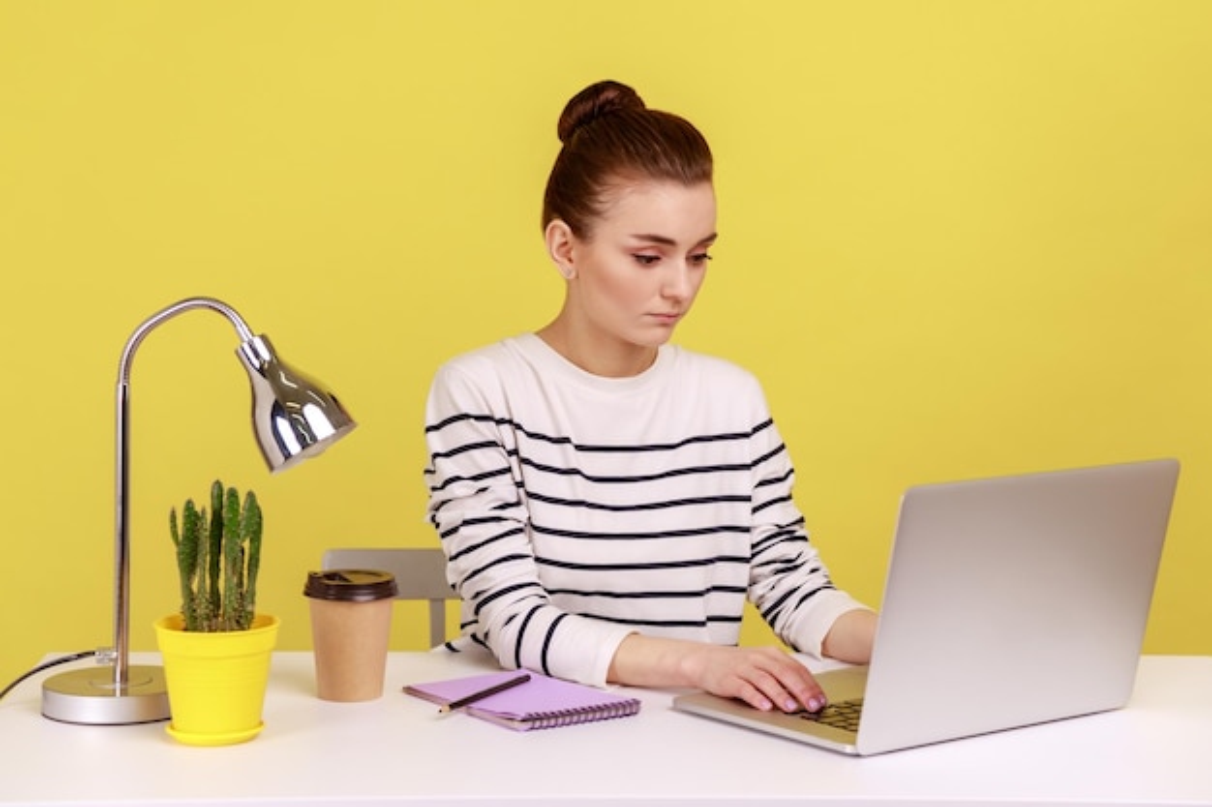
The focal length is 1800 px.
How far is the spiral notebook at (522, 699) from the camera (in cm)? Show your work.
Edge pixels: (416, 697), (638, 699)
Physical span ≈ 22.6 cm
Span in the image = √((638 − 416)² + (699 − 697)²) = 222 px
Depth = focal length × physical span ÷ span in the image = 1800 × 22.6 ÷ 222 = 183.2 cm
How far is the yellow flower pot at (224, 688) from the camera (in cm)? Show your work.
Edge pixels: (180, 616), (180, 744)
Physical span ≈ 11.9 cm
Span in the image = 744 − 616 = 128 px
Depth = focal length × physical span ÷ span in the image = 1800 × 11.9 ÷ 128 = 167.3 cm
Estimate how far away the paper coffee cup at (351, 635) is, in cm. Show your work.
Edge pixels: (351, 569), (351, 702)
Physical span ≈ 13.7 cm
Span in the image = 702 − 569 = 133 px
Depth = focal length × physical span ÷ span in the image = 1800 × 13.7 ÷ 133 = 185.4 cm
